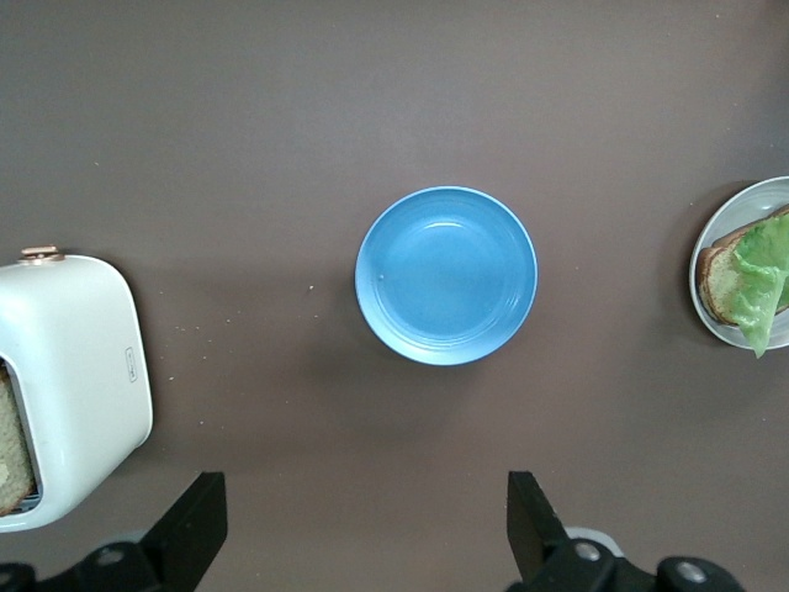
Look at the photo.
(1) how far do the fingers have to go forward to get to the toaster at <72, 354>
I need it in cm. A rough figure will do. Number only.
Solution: 25
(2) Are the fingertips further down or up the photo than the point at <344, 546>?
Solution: up
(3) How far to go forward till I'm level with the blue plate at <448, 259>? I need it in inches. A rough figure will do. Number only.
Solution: 15
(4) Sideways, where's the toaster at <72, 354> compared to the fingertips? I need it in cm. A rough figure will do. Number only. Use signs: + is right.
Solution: -28
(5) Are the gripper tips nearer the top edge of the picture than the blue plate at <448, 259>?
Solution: no
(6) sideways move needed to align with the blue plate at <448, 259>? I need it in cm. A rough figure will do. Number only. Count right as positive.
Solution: 6
